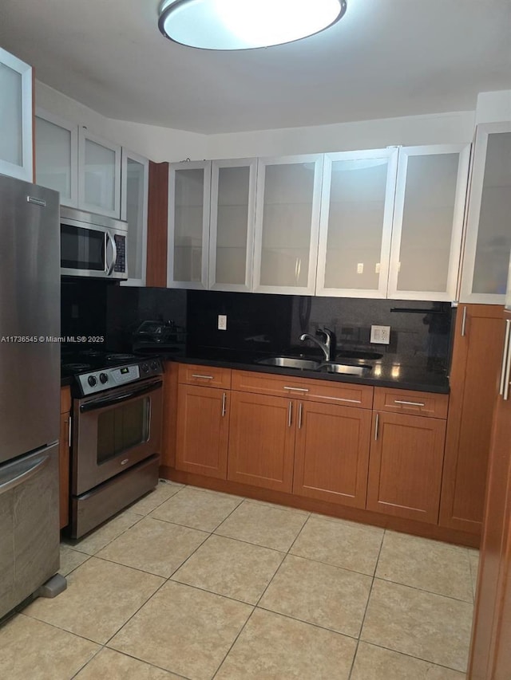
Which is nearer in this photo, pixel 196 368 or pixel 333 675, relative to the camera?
pixel 333 675

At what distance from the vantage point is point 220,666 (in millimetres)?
1672

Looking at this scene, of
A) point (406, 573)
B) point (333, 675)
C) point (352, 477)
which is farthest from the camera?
point (352, 477)

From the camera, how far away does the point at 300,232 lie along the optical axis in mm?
2975

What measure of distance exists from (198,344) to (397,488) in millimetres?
1777

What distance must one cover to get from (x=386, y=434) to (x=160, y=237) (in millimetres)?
2028

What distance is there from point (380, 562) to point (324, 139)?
8.78 feet

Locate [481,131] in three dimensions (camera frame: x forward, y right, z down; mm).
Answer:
(2299, 1132, -1042)

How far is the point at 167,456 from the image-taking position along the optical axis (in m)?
3.14

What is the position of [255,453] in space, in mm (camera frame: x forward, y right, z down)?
(2891, 3, 713)

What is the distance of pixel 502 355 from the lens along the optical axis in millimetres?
1177

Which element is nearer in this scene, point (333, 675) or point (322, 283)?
point (333, 675)

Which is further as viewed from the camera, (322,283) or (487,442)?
(322,283)

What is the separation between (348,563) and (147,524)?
1.12 meters

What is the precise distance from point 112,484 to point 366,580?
1434 millimetres

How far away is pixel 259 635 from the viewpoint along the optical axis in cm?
182

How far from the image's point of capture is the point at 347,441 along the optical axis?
8.75 ft

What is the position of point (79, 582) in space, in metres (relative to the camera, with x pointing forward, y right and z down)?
(2.10, -0.80, 1.11)

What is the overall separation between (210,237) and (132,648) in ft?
7.80

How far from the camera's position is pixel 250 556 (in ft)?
7.73

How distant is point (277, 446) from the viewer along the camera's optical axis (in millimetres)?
2838

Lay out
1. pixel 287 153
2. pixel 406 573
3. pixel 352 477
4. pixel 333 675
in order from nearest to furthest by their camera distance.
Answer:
pixel 333 675
pixel 406 573
pixel 352 477
pixel 287 153

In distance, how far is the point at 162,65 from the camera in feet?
7.84
